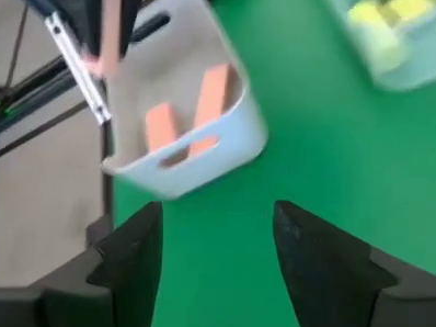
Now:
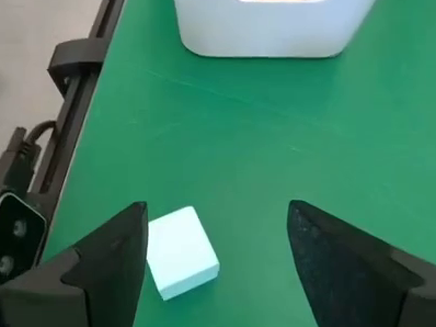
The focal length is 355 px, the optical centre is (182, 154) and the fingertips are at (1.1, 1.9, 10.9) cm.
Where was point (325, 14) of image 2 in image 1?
[226, 148]
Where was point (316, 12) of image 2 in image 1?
[220, 149]
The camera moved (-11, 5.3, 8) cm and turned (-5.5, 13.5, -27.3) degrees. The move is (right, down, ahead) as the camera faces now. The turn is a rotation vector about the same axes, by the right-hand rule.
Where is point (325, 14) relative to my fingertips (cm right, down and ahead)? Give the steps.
In image 1: (226, 148)
Lens distortion: small
With the camera's turn undone = (226, 148) rotated by (5.5, -13.5, 27.3) degrees = (151, 116)
Shift in x = 151 - 325 = -174 px
Pixels from centre = 151 - 182 = -31 px
Depth = (focal length * move right - pixels from centre * move ahead) / shift = (355 * (-11) - (-31) * 8) / (-174) = (-3905 - (-248)) / (-174) = -3657 / (-174) = 21.0 cm
Right of the camera = (x - centre x) * depth / focal length = (325 - 182) * 21.0 / 355 = 8.5 cm
Down from the camera = (y - centre y) * depth / focal length = (14 - 154) * 21.0 / 355 = -8.3 cm
From the fingertips = (right, down, depth) - fingertips = (8.5, -8.3, 21.0) - (1.1, 1.9, 10.9) = (7.4, -10.2, 10.1) cm
Is that point where the fingertips would close? no
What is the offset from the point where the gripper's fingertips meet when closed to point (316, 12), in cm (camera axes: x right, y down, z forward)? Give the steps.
In image 1: (220, 149)
Lens distortion: small
With the camera's turn undone = (220, 149) rotated by (5.5, -13.5, 27.3) degrees = (145, 114)
Shift in x = 145 - 316 = -171 px
Pixels from centre = 145 - 182 = -37 px
Depth = (focal length * move right - pixels from centre * move ahead) / shift = (355 * (-11) - (-37) * 8) / (-171) = (-3905 - (-296)) / (-171) = -3609 / (-171) = 21.1 cm
Right of the camera = (x - centre x) * depth / focal length = (316 - 182) * 21.1 / 355 = 8.0 cm
Down from the camera = (y - centre y) * depth / focal length = (12 - 154) * 21.1 / 355 = -8.4 cm
From the fingertips = (right, down, depth) - fingertips = (8.0, -8.4, 21.1) - (1.1, 1.9, 10.9) = (6.9, -10.3, 10.2) cm
Is that point where the fingertips would close? no
